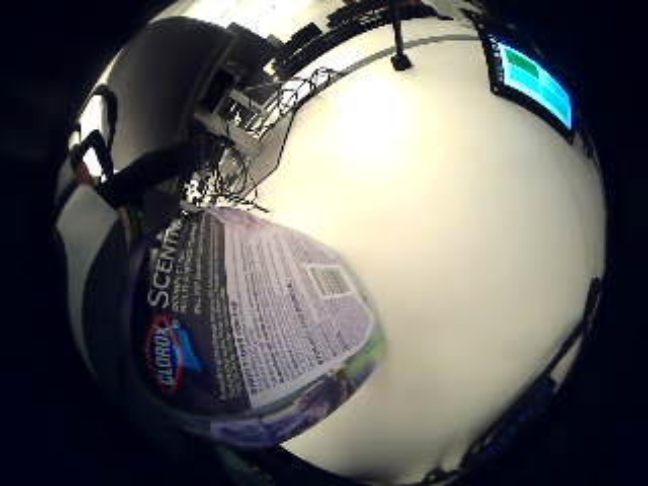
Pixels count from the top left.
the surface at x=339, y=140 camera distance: 7.4 in.
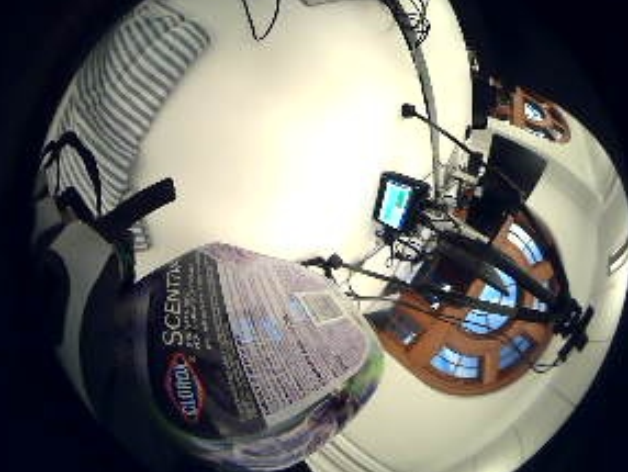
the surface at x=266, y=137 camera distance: 7.5 in.
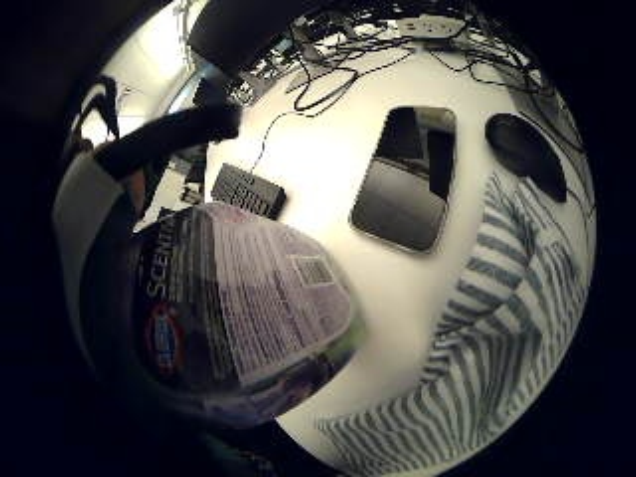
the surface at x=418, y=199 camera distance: 4.3 in.
